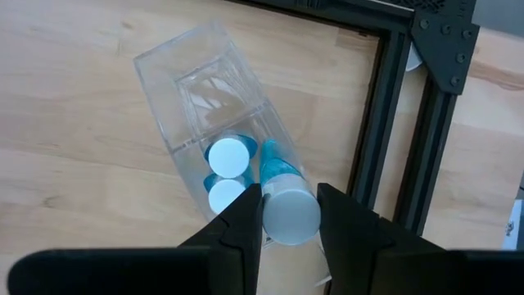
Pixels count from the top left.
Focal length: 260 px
how wide the white cap at x=228, y=158 is? Answer in a sentence.
Answer: The white cap at x=228, y=158 is approximately 23 mm in width.
